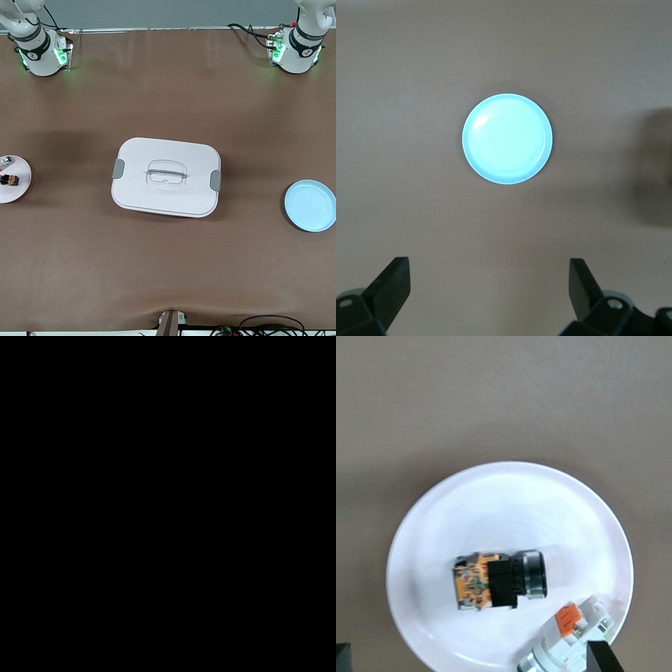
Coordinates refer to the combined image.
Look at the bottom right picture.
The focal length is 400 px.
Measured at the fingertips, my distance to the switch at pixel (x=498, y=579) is 12.5 cm.
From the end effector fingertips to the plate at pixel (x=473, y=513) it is 15.1 cm.
